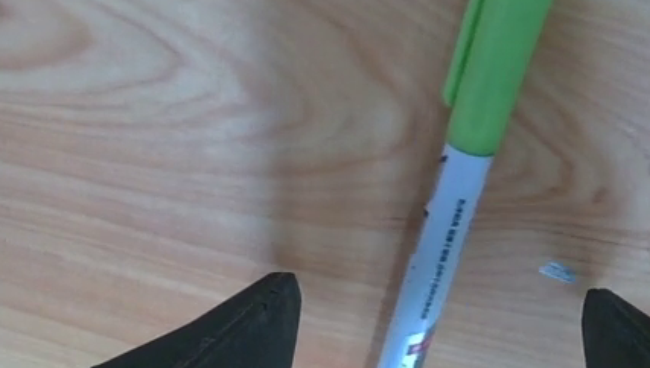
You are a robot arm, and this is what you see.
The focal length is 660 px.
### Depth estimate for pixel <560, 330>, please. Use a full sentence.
Pixel <560, 330> is at a depth of 6.0 in.

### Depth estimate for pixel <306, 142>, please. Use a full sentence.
Pixel <306, 142> is at a depth of 5.6 in.

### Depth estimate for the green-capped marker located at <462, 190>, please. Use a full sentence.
The green-capped marker located at <462, 190> is at a depth of 5.2 in.

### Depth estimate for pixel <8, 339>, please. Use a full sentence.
Pixel <8, 339> is at a depth of 7.1 in.

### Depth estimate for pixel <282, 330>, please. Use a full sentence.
Pixel <282, 330> is at a depth of 5.4 in.

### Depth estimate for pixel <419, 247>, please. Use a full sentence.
Pixel <419, 247> is at a depth of 5.5 in.

